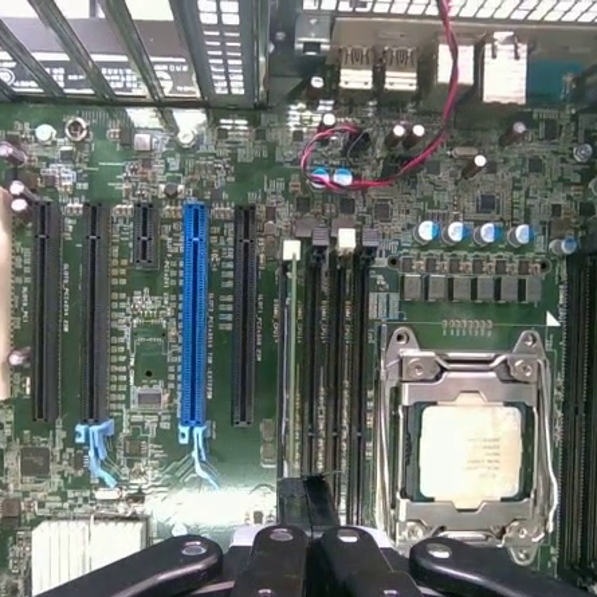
In a left-right flipped copy of this picture, which side would the CPU at (x=470, y=454) be on relative to the ram at (x=287, y=361), right or left? left
Is a leftward move in the image the correct choice for getting from the ram at (x=287, y=361) to the CPU at (x=470, y=454)? no
Where would the motherboard at (x=146, y=176) land, top or bottom, once the image is given a quarter-turn clockwise? top
